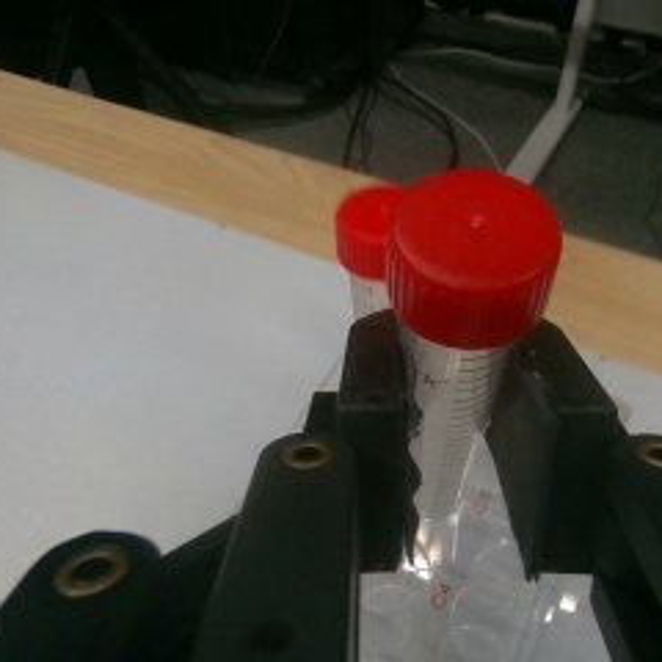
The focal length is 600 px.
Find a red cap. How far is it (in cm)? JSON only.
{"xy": [475, 244], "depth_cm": 5.8}
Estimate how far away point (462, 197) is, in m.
0.062
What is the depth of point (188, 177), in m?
0.381
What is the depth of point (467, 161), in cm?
146.8
